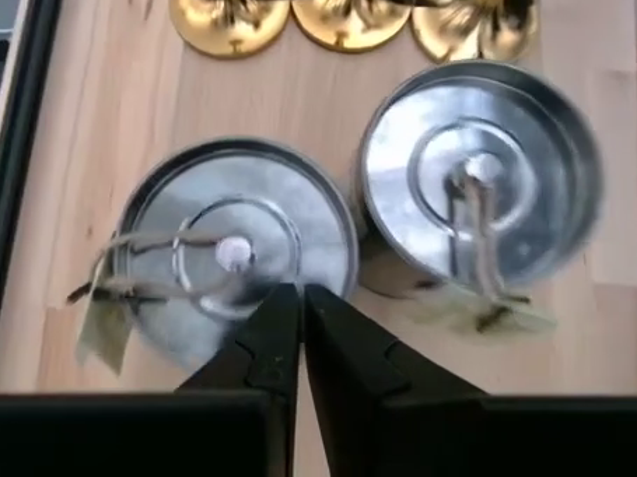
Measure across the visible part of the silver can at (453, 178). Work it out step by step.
Real size ≈ 7.5 cm
Endpoints: (360, 180), (602, 176)
Size in pixels = √((602 − 360)² + (180 − 176)²) = 242 px
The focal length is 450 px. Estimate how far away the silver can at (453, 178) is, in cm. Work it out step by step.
Distance = focal length × real size / size in pixels = 450 × 7.5 / 242 = 13.9 cm
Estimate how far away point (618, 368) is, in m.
0.352
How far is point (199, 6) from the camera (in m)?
0.245
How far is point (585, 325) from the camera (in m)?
0.359
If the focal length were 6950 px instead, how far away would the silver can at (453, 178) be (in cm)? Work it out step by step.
Distance = focal length × real size / size in pixels = 6950 × 7.5 / 242 = 215.4 cm
